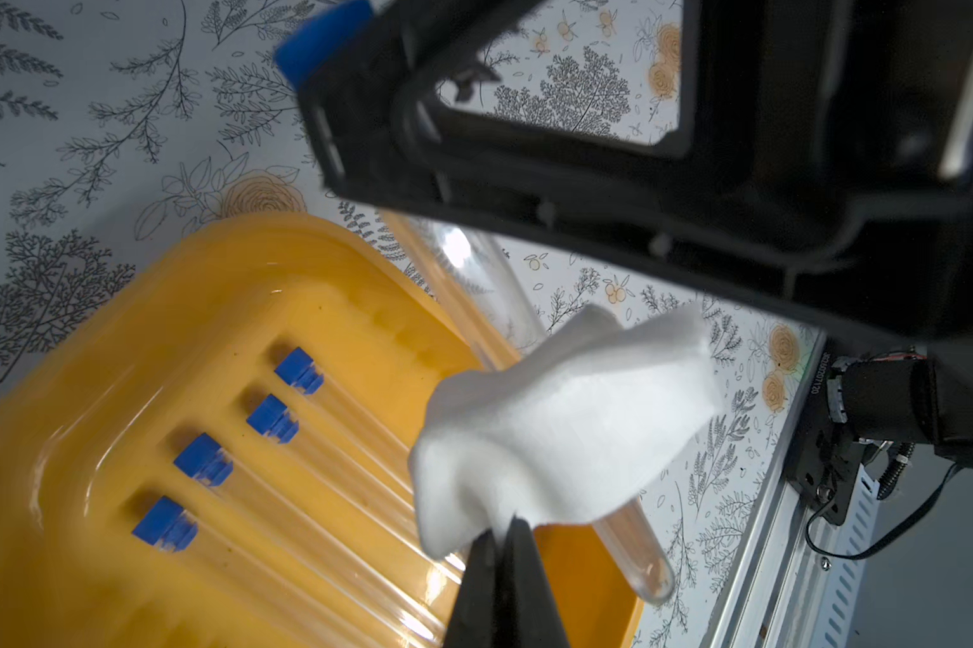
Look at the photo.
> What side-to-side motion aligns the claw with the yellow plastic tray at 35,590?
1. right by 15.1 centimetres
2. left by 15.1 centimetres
2. left by 15.1 centimetres
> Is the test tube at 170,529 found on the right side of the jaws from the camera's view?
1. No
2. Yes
1. No
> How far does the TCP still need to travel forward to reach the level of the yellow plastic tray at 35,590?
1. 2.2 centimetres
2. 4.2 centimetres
1. 2.2 centimetres
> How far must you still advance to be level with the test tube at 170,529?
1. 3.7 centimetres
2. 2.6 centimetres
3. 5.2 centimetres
3. 5.2 centimetres
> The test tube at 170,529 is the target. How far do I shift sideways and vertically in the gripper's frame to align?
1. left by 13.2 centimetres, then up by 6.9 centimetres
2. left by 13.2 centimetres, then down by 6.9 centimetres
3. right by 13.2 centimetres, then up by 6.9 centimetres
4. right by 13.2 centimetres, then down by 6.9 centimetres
2. left by 13.2 centimetres, then down by 6.9 centimetres
